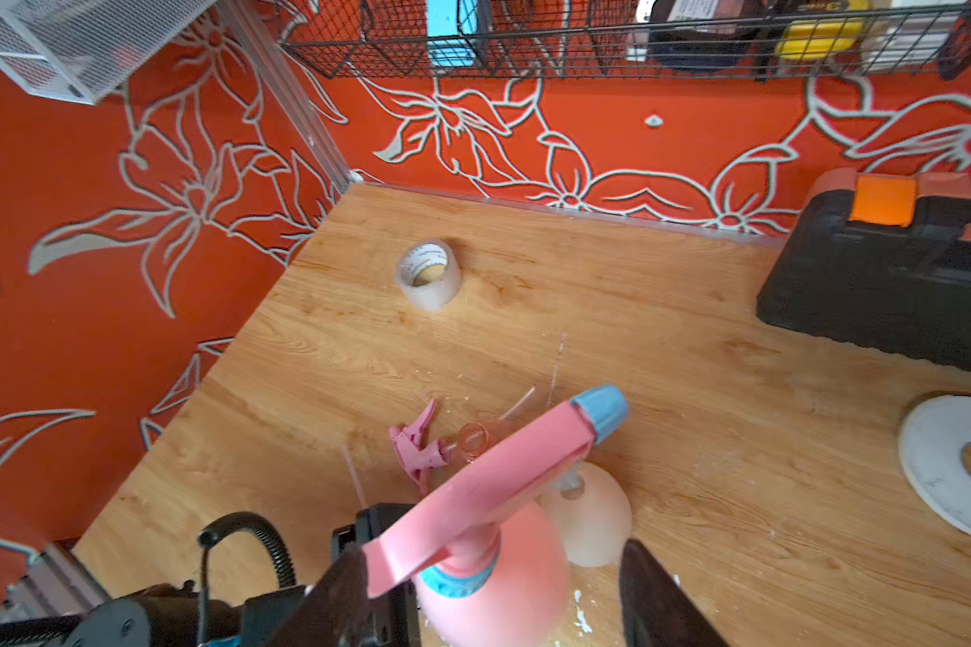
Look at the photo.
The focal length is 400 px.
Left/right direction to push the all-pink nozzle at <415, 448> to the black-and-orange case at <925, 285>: right.
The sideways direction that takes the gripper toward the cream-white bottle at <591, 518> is right.
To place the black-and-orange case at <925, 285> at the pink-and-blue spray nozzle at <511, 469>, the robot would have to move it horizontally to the left in the image.
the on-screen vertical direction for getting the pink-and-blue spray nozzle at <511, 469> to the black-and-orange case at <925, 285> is up
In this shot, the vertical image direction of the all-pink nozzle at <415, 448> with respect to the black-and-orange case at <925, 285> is down.
